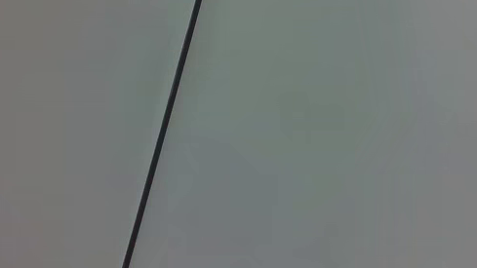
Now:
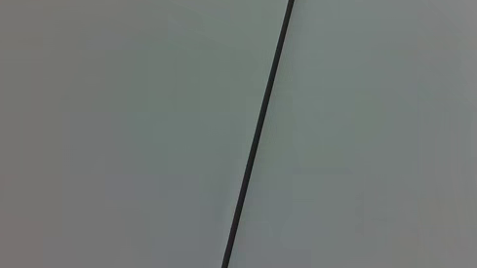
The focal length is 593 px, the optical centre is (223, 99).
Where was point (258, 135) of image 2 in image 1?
[192, 27]
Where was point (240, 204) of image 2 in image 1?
[173, 95]
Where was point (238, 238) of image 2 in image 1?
[170, 128]
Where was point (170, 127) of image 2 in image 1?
[100, 15]
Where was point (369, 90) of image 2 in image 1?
out of view
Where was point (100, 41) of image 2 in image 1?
out of view
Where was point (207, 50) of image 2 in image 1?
out of view
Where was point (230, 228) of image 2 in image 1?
[163, 118]
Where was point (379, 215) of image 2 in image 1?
[310, 105]
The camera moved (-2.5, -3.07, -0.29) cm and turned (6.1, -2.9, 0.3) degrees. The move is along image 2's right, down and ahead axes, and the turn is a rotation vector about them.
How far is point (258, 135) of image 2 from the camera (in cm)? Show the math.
In image 1: (192, 27)
Lens distortion: small
With the camera's turn undone = (192, 27) rotated by (-6.1, 2.9, -0.3) degrees = (222, 91)
Shift in y = 91 - 135 = -44 px
Pixels from centre = 91 - 99 = -8 px
Depth = (focal length · move down - pixels from centre · move ahead) / shift = (593 · (-3.07) - (-8) · (-0.29)) / (-44) = (-1820.51 - 2.32) / (-44) = -1822.83 / (-44) = 41.4 cm
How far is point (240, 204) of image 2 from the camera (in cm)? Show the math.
In image 1: (173, 95)
Lens distortion: small
With the camera's turn undone = (173, 95) rotated by (-6.1, 2.9, -0.3) degrees = (203, 158)
Shift in y = 158 - 204 = -46 px
Pixels from centre = 158 - 99 = 59 px
Depth = (focal length · move down - pixels from centre · move ahead) / shift = (593 · (-3.07) - 59 · (-0.29)) / (-46) = (-1820.51 - (-17.11)) / (-46) = -1803.4 / (-46) = 39.2 cm
